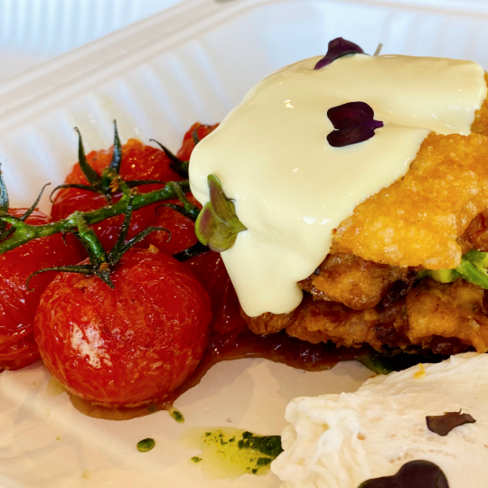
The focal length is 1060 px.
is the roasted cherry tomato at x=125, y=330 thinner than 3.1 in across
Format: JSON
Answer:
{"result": true}
